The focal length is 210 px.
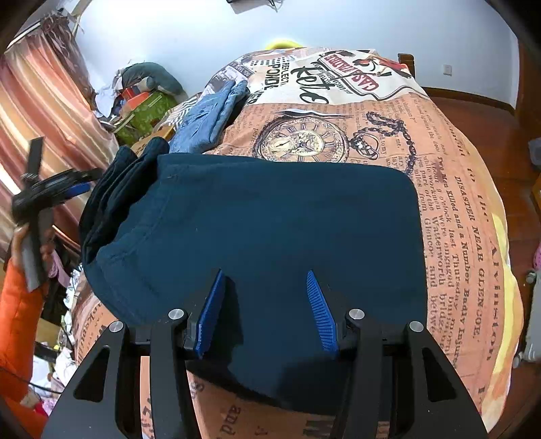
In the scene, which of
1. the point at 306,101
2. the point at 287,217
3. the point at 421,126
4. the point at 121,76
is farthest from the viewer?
the point at 121,76

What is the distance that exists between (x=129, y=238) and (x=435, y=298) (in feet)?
0.940

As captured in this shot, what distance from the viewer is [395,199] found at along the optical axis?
134mm

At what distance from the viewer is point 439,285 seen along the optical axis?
0.391 feet

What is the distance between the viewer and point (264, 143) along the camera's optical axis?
0.286 metres

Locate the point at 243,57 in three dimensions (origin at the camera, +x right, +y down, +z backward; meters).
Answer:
(-0.082, -0.642, -0.608)

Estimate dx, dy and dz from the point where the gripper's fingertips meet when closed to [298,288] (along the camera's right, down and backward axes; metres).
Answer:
(0.019, 0.002, 0.010)

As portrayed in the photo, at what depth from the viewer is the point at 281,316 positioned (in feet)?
0.366

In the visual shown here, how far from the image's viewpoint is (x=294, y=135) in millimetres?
285

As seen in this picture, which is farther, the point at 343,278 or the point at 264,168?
the point at 264,168

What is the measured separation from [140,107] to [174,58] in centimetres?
49.4

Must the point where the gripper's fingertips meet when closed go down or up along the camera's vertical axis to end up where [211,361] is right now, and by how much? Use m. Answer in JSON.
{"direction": "down", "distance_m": 0.043}

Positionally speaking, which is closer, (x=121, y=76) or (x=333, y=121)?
(x=333, y=121)

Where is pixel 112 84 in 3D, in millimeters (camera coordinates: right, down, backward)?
(-1453, -1332, -1236)

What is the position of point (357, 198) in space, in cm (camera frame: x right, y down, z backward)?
(6.9, -1.9, -14.2)

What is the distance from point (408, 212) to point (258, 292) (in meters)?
0.121

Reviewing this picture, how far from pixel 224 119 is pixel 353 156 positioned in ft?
0.765

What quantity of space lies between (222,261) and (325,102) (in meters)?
0.358

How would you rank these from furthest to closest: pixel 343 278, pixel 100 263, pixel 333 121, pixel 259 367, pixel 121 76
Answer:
pixel 121 76, pixel 333 121, pixel 100 263, pixel 343 278, pixel 259 367

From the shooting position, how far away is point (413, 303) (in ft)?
0.314

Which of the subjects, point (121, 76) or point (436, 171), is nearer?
point (436, 171)

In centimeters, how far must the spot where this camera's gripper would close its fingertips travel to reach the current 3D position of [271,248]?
2.2

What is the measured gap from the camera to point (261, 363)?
3.80 inches

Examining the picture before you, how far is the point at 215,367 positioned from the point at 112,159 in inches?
76.11

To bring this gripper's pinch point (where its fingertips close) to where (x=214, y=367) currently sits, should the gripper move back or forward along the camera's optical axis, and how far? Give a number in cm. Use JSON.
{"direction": "back", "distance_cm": 3.1}

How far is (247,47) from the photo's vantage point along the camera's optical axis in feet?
3.546

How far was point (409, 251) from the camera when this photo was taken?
0.373ft
